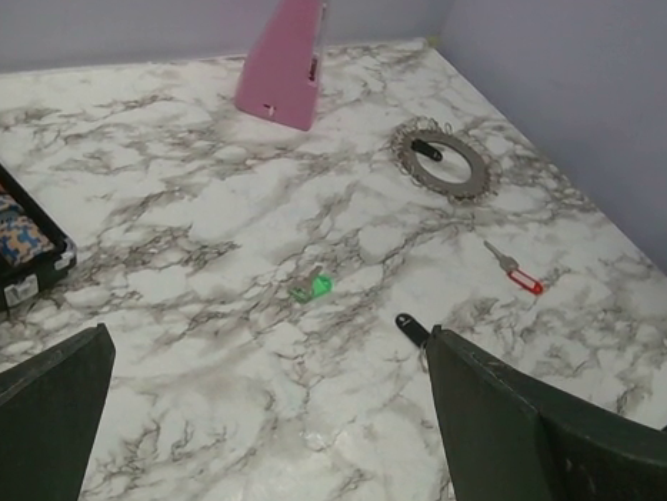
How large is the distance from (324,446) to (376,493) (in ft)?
0.191

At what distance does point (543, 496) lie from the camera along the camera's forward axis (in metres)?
0.084

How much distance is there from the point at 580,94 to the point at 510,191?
0.717ft

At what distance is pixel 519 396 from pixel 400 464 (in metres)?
0.432

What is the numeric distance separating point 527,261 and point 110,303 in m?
0.509

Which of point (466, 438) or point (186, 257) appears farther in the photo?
point (186, 257)

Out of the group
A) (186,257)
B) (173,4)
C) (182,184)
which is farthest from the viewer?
(173,4)

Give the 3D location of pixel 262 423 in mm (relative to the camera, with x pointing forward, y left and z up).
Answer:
(480, 63, -151)

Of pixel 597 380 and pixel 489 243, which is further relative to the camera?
pixel 489 243

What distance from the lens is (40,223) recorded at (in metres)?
0.497

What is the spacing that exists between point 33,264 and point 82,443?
39.1 cm

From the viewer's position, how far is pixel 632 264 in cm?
79.8

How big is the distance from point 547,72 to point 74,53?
0.713m

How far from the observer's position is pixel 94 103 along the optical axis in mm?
671

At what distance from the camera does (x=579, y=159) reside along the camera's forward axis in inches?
36.42

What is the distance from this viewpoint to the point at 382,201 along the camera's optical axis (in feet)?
2.355

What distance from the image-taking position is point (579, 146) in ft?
3.018

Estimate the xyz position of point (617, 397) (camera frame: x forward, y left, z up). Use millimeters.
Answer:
(631, -313, -163)

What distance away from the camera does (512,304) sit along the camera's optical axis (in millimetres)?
672

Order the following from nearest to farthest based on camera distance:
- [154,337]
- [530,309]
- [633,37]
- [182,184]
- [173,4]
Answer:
[154,337] → [182,184] → [530,309] → [173,4] → [633,37]

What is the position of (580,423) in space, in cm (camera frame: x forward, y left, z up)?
(8.6, -3.7, -2.6)

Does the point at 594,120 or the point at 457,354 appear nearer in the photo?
the point at 457,354

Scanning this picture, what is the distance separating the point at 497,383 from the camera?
106 millimetres
